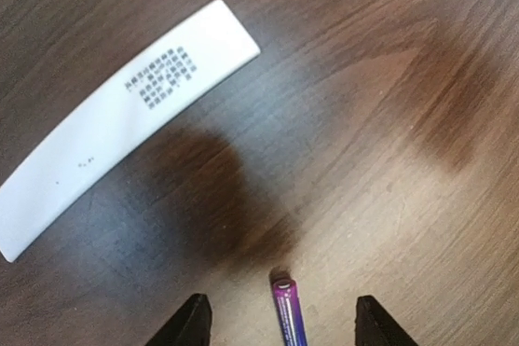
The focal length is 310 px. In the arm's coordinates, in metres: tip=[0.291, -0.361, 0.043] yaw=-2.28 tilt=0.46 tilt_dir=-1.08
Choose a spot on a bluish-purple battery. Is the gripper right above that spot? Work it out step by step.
Bluish-purple battery: pixel (284, 287)
Spot straight below the gripper: (267, 271)
Error right in the picture ~ 0.006 m
Error up in the picture ~ -0.005 m
Picture right, in the arm's axes = (cos(yaw), sin(yaw)) = (cos(-2.28), sin(-2.28)) = (-0.651, -0.759)
Picture up, in the arm's axes = (-sin(yaw), cos(yaw)) = (0.759, -0.651)
Move = error right * picture right + error up * picture up = 0.006 * (-0.651, -0.759) + (-0.005) * (0.759, -0.651) = (-0.008, -0.001) m
Target = tip + move = (0.291, -0.361) + (-0.008, -0.001) = (0.283, -0.362) m
Length of the move = sqrt((-0.008)**2 + (-0.001)**2) = 0.008 m
Lined up (within 0.02 m)? 0.008 < 0.02, so yes
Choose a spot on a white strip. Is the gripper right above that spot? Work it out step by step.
White strip: pixel (210, 45)
Spot straight below the gripper: (267, 271)
Error right in the picture ~ -0.024 m
Error up in the picture ~ 0.094 m
Picture right, in the arm's axes = (cos(yaw), sin(yaw)) = (cos(-2.28), sin(-2.28)) = (-0.651, -0.759)
Picture up, in the arm's axes = (-sin(yaw), cos(yaw)) = (0.759, -0.651)
Move = error right * picture right + error up * picture up = -0.024 * (-0.651, -0.759) + 0.094 * (0.759, -0.651) = (0.087, -0.043) m
Target = tip + move = (0.291, -0.361) + (0.087, -0.043) = (0.378, -0.404) m
Length of the move = sqrt(0.087**2 + (-0.043)**2) = 0.097 m
Lined up (within 0.02 m)? 0.097 >= 0.02, so no
